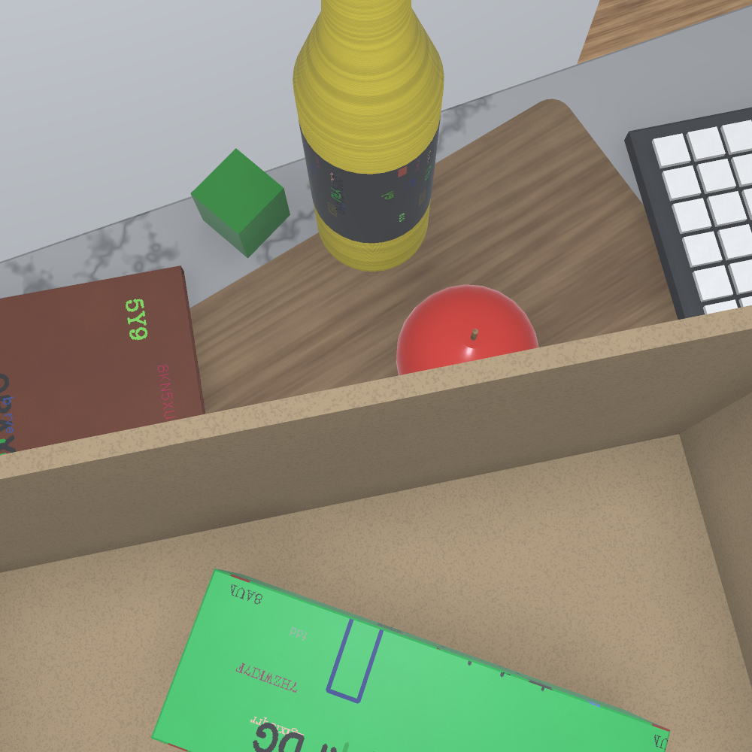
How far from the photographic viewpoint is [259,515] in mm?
441

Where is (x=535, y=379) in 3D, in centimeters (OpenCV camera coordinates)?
(4.5, 0.1, 26.2)

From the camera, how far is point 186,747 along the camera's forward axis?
0.36 m

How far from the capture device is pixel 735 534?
1.379ft

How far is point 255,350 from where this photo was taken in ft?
1.58

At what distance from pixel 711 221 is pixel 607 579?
0.19 meters

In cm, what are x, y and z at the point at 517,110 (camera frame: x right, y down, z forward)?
(7.9, -14.8, 51.5)

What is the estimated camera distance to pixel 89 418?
0.47 m

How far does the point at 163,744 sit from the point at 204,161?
2.325ft

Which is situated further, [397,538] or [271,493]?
[397,538]

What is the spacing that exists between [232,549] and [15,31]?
0.49 meters

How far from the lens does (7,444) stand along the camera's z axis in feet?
1.52

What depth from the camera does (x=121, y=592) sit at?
17.75 inches

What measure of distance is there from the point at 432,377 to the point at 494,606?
229 millimetres

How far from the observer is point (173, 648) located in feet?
1.46

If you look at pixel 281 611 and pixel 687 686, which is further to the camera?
pixel 687 686

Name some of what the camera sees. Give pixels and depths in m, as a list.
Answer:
- cube (241,202): 0.467 m

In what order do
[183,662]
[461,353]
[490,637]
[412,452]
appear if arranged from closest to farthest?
[412,452] < [183,662] < [461,353] < [490,637]
